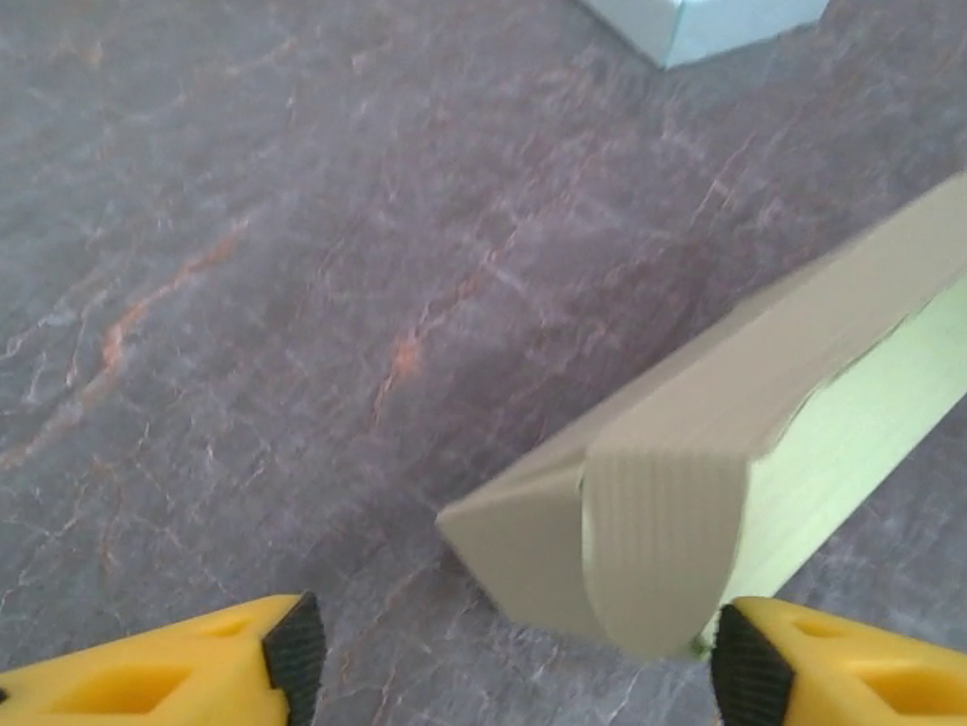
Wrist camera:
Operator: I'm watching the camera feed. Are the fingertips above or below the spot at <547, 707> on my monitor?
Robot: Above.
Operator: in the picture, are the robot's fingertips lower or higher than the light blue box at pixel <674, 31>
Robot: Lower.
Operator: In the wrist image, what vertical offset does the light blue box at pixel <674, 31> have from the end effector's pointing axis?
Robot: Up by 100 mm.
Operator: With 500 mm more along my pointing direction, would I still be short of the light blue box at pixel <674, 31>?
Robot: No.
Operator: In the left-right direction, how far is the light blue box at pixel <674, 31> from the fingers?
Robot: Right by 90 mm.
